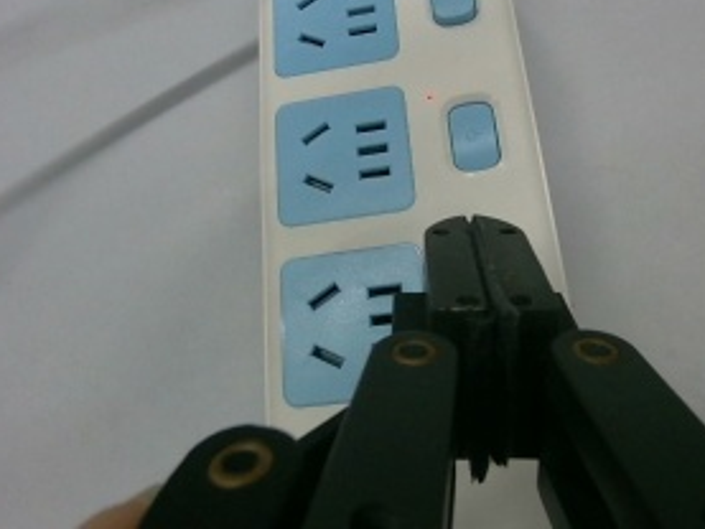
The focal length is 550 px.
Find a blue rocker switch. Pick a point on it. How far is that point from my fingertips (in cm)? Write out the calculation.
Where the fingertips would meet: pixel (472, 260), depth ≈ 11.4 cm
Blue rocker switch: pixel (472, 136), depth ≈ 13.8 cm
Forward = object depth - fingertip depth = 13.8 - 11.4 = 2.4 cm
Right of the fingertips ≈ 0.2 cm
Down from the fingertips ≈ -2.9 cm
Straight-line distance = √(forward² + right² + down²) = √(2.4² + 0.2² + (-2.9)²) = 3.8 cm
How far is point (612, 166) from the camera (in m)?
0.163
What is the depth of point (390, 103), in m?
0.143
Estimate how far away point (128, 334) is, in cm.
16.7
